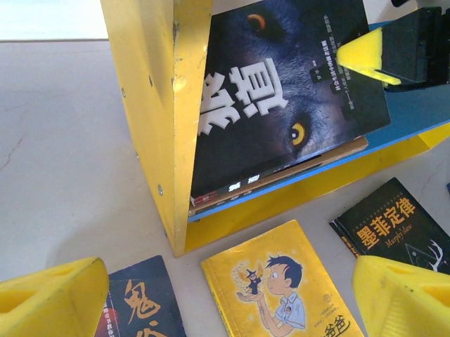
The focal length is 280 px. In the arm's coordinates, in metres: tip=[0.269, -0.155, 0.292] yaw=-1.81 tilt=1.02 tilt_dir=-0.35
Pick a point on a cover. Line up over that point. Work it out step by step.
Cover: at (141, 307)
Spot straight below the gripper: (188, 321)
Error right in the image ≈ -0.054 m
Error up in the image ≈ 0.012 m
Image right, in the arm's axes = (cos(yaw), sin(yaw)) = (cos(-1.81), sin(-1.81)) = (-0.237, -0.972)
Image up, in the arm's axes = (-sin(yaw), cos(yaw)) = (0.972, -0.237)
Move = error right · image right + error up · image up = -0.054 · (-0.237, -0.972) + 0.012 · (0.972, -0.237) = (0.024, 0.050) m
Goal = tip + move = (0.269, -0.155) + (0.024, 0.050) = (0.293, -0.105) m
Length of the move = √(0.024² + 0.050²) = 0.055 m
Lined up to begin with (within 0.02 m)? 0.055 ≥ 0.02, so no
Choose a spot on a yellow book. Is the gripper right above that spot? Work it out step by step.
Yellow book: at (272, 287)
Spot straight below the gripper: (188, 321)
Error right in the image ≈ 0.101 m
Error up in the image ≈ 0.037 m
Image right, in the arm's axes = (cos(yaw), sin(yaw)) = (cos(-1.81), sin(-1.81)) = (-0.237, -0.972)
Image up, in the arm's axes = (-sin(yaw), cos(yaw)) = (0.972, -0.237)
Move = error right · image right + error up · image up = 0.101 · (-0.237, -0.972) + 0.037 · (0.972, -0.237) = (0.012, -0.107) m
Goal = tip + move = (0.269, -0.155) + (0.012, -0.107) = (0.281, -0.262) m
Length of the move = √(0.012² + (-0.107)²) = 0.108 m
Lined up (within 0.02 m)? 0.108 ≥ 0.02, so no
